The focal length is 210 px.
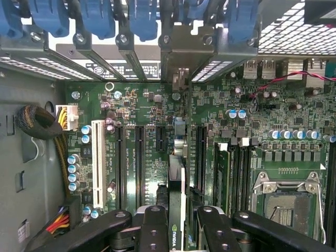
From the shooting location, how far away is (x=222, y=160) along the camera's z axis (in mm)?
195

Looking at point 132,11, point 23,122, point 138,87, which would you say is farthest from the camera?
point 138,87

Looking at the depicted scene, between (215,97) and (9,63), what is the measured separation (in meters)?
0.169

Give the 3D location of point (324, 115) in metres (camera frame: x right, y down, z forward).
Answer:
(0.166, -0.013, 0.216)

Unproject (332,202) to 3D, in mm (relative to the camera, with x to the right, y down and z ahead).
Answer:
(179, 81, 222)

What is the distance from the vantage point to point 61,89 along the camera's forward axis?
8.03 inches

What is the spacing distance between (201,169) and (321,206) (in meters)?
0.141

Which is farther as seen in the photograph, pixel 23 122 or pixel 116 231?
pixel 23 122

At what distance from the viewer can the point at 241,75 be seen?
0.662 feet

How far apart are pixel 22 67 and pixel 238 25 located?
0.449 feet

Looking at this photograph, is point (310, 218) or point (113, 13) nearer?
point (113, 13)

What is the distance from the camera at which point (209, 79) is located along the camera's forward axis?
181 millimetres

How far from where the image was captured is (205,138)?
0.210 metres

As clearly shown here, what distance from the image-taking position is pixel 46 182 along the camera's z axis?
0.606ft

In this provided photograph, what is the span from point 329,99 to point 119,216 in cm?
23.6

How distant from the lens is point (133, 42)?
99 millimetres

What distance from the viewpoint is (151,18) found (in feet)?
0.285
